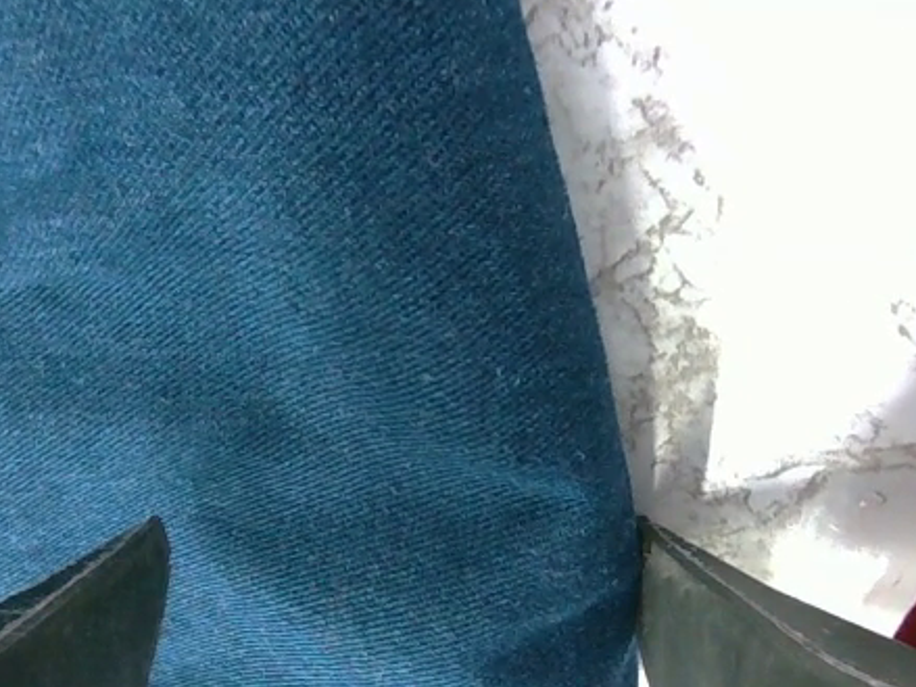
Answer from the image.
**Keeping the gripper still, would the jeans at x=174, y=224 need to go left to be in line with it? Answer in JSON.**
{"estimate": false}

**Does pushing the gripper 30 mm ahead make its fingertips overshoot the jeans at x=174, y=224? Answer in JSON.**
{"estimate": true}

